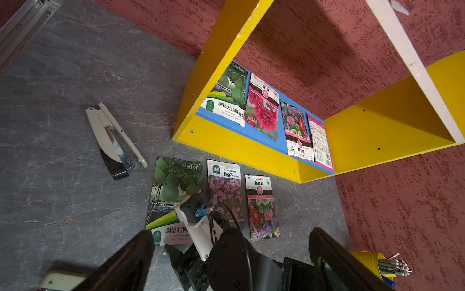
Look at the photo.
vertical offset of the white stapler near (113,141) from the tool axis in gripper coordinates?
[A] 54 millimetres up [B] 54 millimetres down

B

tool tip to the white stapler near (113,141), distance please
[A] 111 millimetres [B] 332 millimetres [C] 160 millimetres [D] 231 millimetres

B

